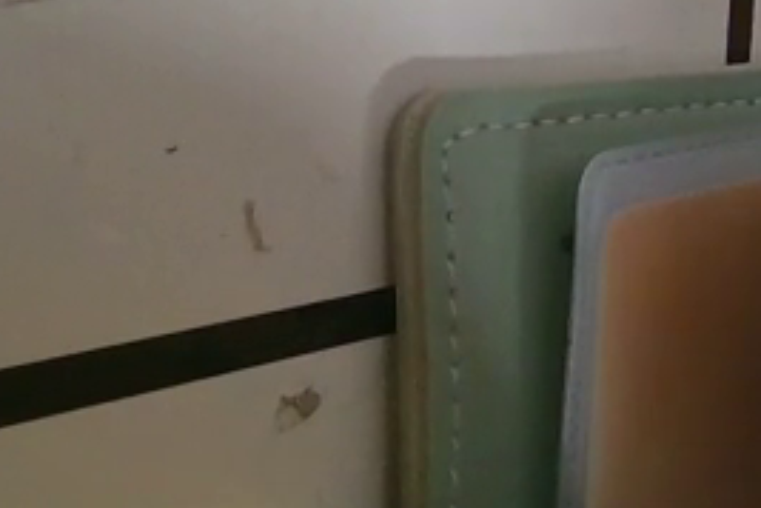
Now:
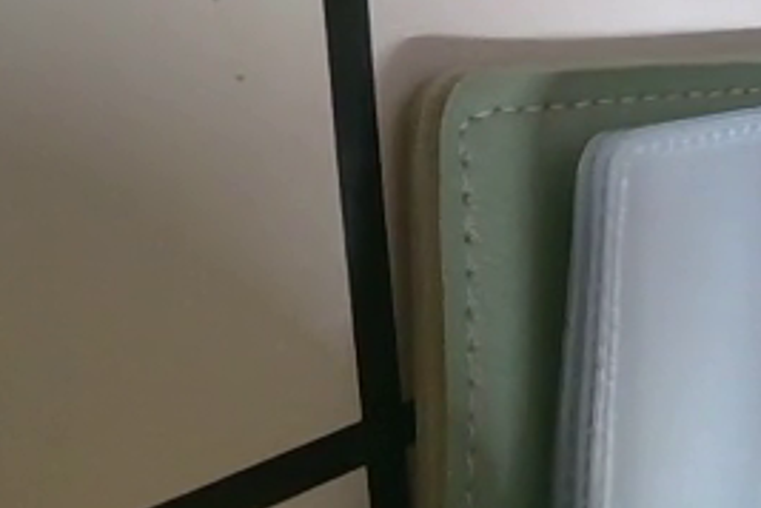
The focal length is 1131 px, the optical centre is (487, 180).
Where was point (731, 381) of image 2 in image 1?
out of view
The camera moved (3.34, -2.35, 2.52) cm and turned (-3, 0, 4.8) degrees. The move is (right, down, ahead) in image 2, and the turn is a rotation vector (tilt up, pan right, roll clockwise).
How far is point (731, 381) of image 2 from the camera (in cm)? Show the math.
Match in image 1: out of view, so can't triangulate
Depth ≈ 11.1 cm
